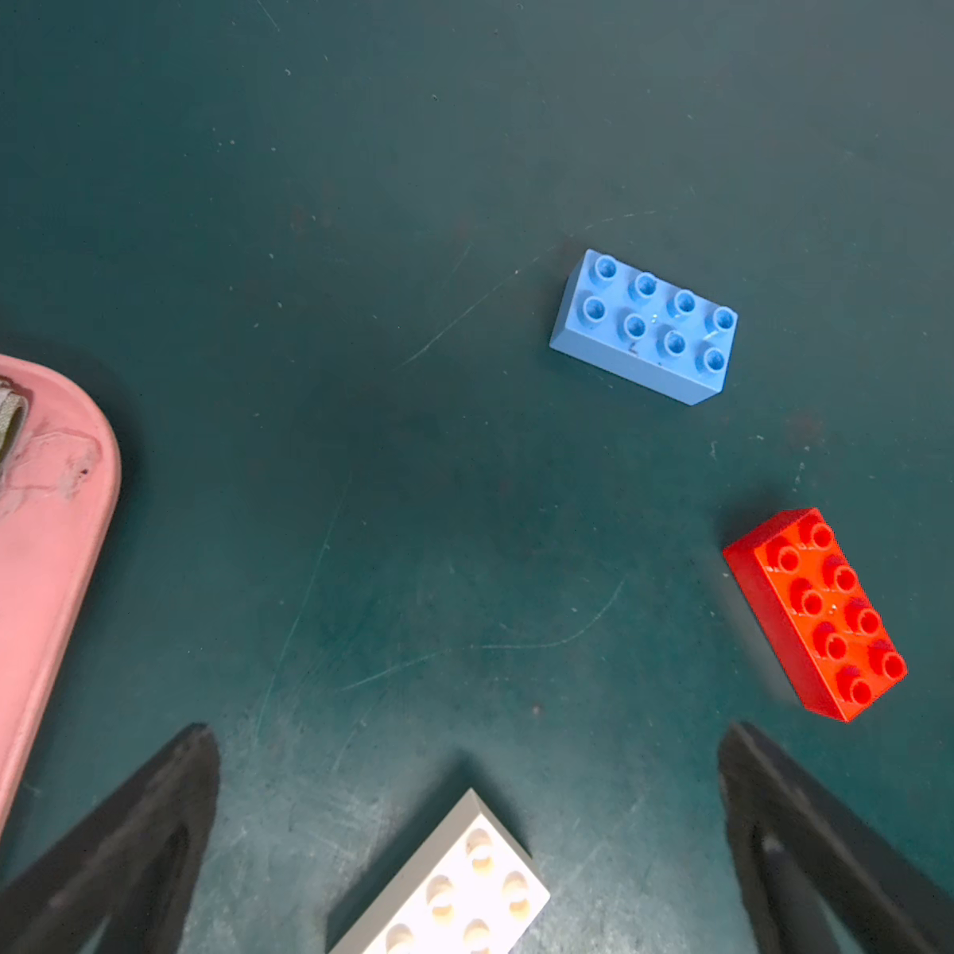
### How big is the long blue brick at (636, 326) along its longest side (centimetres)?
6.4

